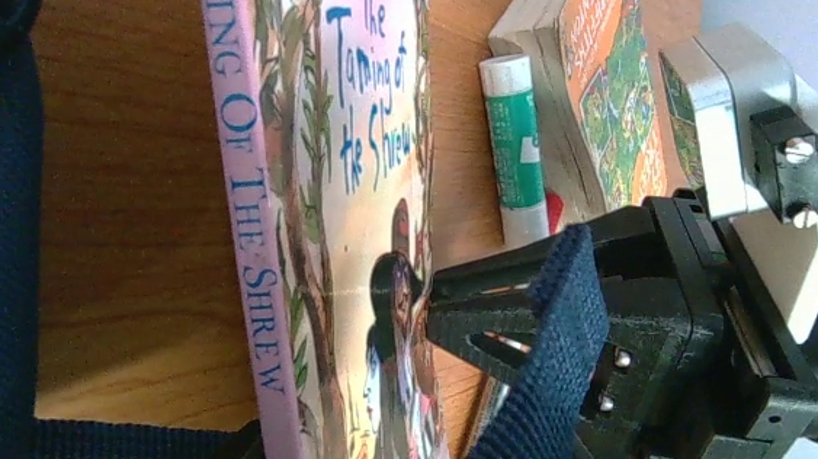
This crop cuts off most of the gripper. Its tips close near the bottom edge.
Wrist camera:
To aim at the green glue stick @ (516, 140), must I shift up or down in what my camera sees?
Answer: up
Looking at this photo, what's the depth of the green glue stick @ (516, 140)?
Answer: about 22.7 centimeters
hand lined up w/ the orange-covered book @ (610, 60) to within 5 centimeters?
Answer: nope
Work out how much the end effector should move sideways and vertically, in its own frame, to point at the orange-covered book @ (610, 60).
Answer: 9.6 centimeters to the right and 3.9 centimeters up
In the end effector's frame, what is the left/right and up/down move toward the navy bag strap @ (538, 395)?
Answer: 1.7 centimeters to the right and 1.8 centimeters up
